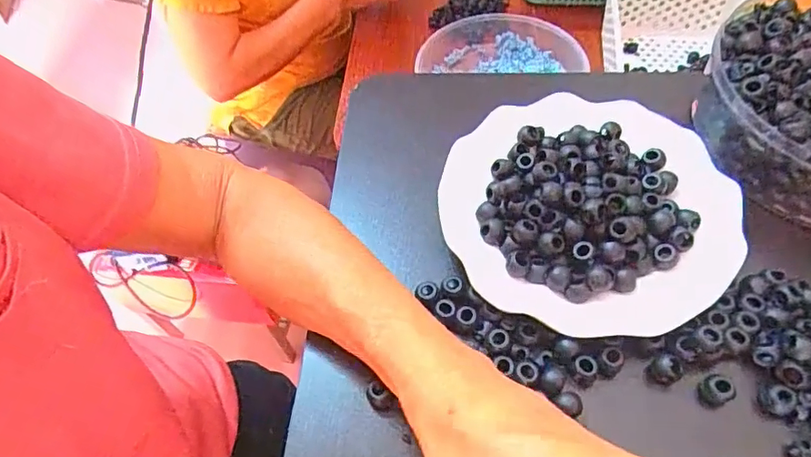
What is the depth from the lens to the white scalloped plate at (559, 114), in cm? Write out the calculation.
Edges: (438, 215), (742, 215)
Actual span across the view ~ 19.5 cm
Span in the image = 742 - 438 = 304 px
Focal length ~ 520 px
Depth = focal length * actual span / span in the image = 520 * 19.5 / 304 = 33.4 cm
